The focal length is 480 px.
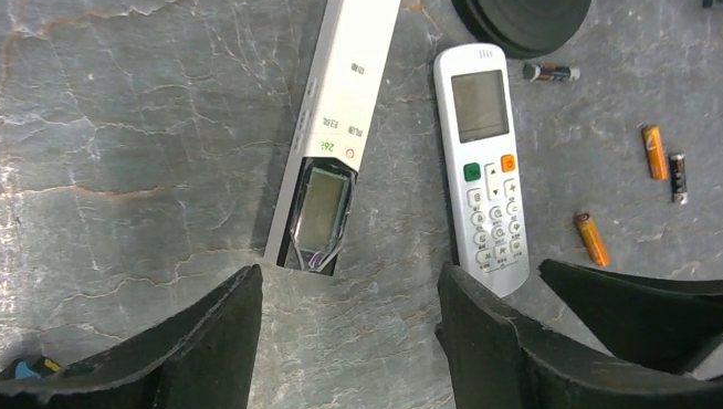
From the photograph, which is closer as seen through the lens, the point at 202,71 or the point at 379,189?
the point at 202,71

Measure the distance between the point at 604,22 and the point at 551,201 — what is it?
134 millimetres

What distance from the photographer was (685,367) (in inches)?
9.07

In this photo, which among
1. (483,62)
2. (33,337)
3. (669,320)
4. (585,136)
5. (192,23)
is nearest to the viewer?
(33,337)

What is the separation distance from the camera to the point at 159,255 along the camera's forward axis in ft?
0.69

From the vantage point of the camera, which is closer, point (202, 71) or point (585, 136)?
point (202, 71)

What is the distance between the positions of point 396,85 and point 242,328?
17.9 centimetres

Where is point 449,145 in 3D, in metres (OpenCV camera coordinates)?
(0.048, -0.032, 0.260)

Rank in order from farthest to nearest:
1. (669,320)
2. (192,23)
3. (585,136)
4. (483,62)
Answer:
(585,136) → (483,62) → (669,320) → (192,23)

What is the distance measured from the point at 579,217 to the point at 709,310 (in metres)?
0.13

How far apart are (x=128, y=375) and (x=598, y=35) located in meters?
0.36

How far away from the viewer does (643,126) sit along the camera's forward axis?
37.0 cm

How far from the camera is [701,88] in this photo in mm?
404

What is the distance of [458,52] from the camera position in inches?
10.09

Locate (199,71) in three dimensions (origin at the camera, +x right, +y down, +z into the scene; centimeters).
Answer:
(-7.3, -6.0, 21.4)

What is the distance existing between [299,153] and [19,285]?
126mm

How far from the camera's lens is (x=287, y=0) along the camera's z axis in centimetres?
23.1

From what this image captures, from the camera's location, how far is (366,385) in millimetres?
265

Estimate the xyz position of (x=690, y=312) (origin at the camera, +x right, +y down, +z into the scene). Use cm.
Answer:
(15.5, 5.1, 22.2)

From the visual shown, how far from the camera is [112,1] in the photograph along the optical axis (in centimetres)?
19.6

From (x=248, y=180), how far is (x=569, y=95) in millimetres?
230

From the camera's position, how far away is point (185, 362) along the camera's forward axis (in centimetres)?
8.0

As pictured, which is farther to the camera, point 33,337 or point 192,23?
point 192,23
